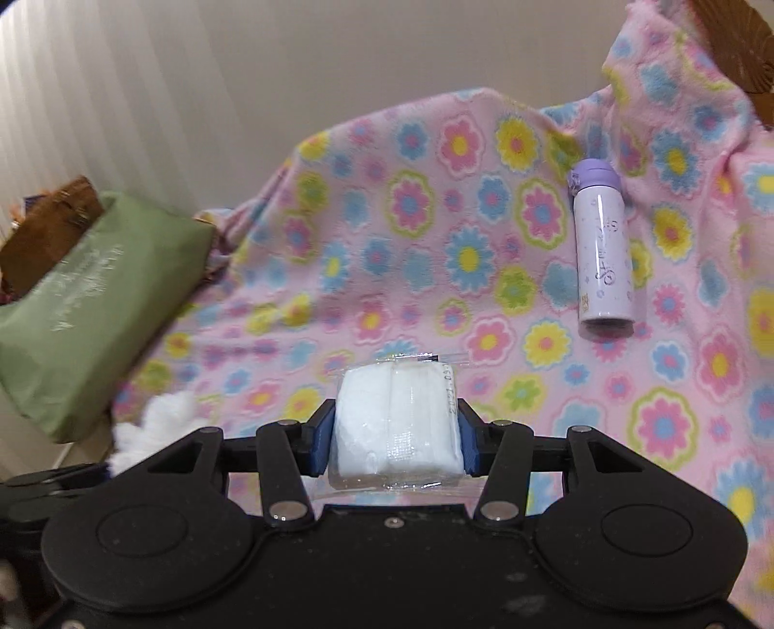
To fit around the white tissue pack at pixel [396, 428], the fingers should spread 4.2 centimeters.
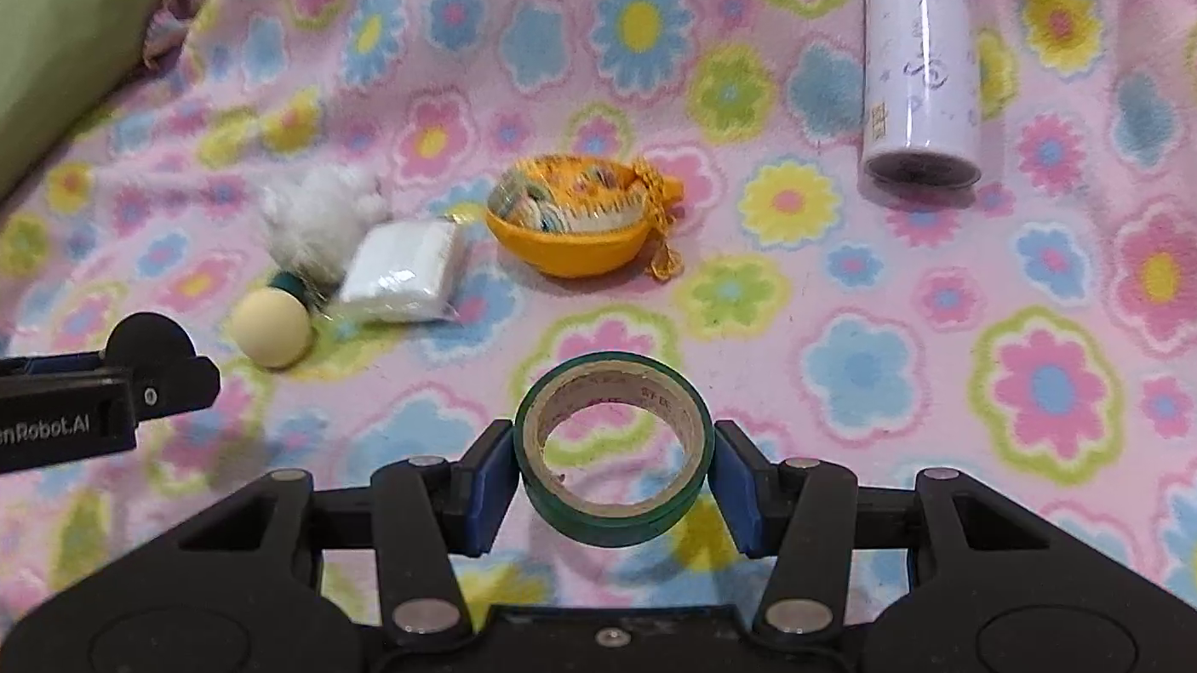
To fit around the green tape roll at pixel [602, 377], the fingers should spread 4.0 centimeters.
